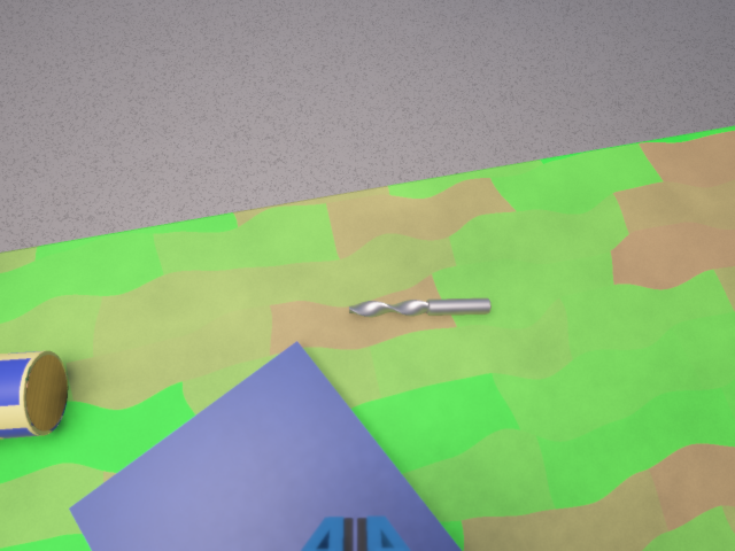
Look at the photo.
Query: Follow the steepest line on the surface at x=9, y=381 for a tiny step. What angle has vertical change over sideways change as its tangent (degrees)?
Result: 3°.
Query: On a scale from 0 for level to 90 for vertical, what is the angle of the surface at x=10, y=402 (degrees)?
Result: 23°.
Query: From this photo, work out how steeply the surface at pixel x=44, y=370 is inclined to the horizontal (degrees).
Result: 90°.
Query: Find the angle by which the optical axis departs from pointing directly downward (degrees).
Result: 25°.
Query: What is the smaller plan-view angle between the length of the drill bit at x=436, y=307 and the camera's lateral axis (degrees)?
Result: 3°.
